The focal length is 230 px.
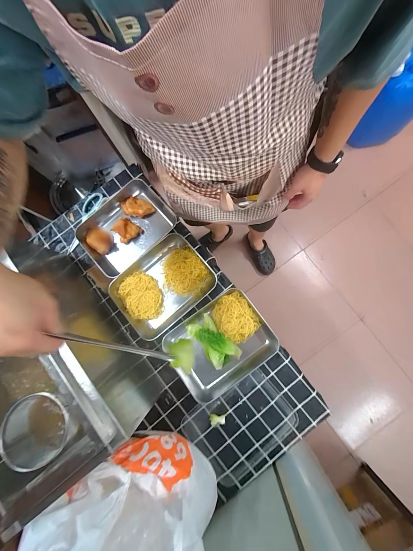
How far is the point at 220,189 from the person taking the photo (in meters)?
0.465

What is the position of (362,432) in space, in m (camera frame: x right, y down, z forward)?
(0.812, 0.816, 1.183)

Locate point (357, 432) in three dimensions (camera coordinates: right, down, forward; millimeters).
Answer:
(786, 815, 1186)

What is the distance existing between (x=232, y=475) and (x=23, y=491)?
0.436 meters

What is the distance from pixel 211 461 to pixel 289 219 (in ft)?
3.826

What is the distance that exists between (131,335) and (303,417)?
499mm

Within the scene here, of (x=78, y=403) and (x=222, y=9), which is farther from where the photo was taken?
(x=78, y=403)

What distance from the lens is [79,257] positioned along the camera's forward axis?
678 millimetres

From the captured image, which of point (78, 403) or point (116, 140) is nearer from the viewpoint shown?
point (78, 403)

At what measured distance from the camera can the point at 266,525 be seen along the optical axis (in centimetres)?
49.3

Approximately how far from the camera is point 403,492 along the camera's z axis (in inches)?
44.47

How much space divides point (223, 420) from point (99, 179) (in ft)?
4.528

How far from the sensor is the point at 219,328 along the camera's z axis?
59.8 cm

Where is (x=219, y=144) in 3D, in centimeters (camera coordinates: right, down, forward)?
(1.6, -16.0, 27.5)

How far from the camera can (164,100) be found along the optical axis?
18.2cm

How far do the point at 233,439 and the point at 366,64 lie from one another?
0.743 metres

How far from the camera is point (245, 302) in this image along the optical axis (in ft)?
1.963

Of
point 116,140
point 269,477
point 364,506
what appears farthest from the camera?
point 364,506

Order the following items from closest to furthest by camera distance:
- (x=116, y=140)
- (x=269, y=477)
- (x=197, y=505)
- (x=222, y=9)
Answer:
1. (x=222, y=9)
2. (x=197, y=505)
3. (x=269, y=477)
4. (x=116, y=140)

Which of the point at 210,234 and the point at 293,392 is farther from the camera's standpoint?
the point at 210,234

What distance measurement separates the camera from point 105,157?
128.4cm

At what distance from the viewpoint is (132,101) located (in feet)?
0.680

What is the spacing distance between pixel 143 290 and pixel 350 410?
51.03 inches
